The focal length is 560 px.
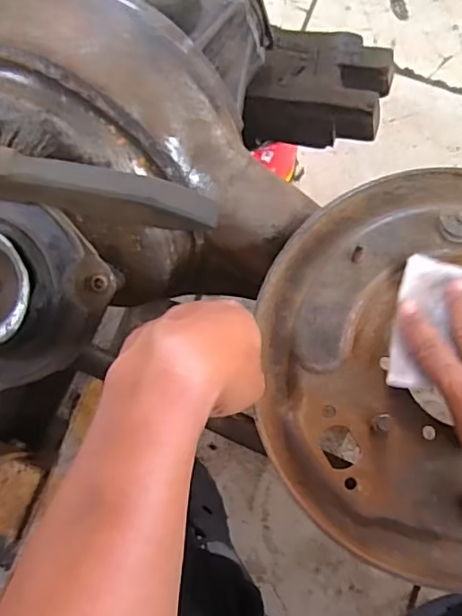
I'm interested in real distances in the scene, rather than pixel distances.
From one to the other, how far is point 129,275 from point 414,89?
60.5cm

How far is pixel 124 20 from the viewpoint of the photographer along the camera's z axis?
0.401 m

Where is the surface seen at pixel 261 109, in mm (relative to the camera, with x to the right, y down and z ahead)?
(36, -209, 639)

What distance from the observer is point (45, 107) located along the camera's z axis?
38.7 cm

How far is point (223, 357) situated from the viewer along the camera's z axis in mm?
276

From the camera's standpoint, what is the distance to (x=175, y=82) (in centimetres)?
41.0

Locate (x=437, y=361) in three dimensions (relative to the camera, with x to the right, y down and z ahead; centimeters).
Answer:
(13.7, 3.7, 35.7)

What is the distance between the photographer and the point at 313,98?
61.7cm

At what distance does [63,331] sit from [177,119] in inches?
6.50

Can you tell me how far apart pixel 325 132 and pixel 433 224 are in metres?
0.260

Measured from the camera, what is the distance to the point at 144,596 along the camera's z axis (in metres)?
0.222

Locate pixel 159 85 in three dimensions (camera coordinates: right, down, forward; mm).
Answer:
(-46, -144, 400)

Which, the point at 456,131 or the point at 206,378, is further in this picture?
the point at 456,131

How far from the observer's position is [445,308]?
0.399 meters

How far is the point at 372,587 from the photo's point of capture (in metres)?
0.646

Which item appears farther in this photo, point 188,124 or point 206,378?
point 188,124

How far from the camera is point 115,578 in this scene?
0.219 metres

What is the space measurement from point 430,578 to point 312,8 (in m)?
0.820

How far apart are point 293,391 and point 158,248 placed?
150mm

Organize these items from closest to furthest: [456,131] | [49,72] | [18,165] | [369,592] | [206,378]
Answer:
[206,378], [18,165], [49,72], [369,592], [456,131]

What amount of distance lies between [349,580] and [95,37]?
0.624 m

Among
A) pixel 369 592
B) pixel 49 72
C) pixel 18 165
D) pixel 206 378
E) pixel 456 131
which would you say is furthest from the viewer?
pixel 456 131

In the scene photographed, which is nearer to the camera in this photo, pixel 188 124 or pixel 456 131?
pixel 188 124
